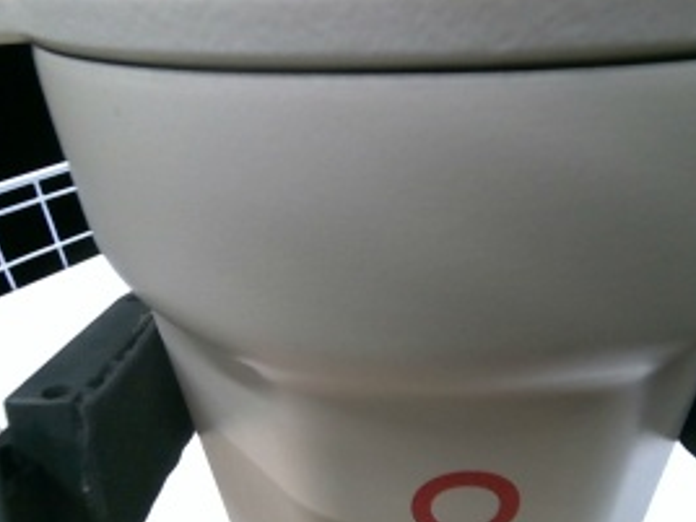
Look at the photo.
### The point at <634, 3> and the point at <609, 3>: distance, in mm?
2 mm.

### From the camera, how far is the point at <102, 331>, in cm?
7.9 cm.

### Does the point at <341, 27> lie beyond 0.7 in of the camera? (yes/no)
Yes.

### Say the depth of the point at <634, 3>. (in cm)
3.6 cm.

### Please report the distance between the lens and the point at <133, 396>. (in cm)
7.3 cm.

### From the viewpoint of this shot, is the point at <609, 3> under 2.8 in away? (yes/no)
Yes.

